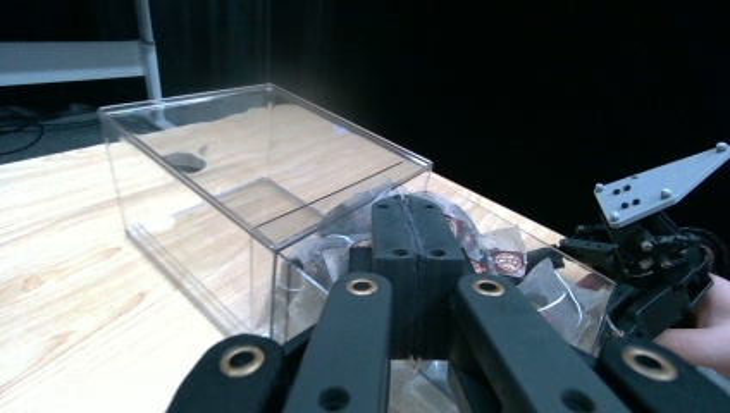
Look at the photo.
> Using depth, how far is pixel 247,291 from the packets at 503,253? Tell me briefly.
About 16.4 cm, straight-line.
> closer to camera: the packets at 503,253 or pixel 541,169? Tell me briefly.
The packets at 503,253 is in front.
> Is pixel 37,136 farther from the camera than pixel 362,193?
Yes
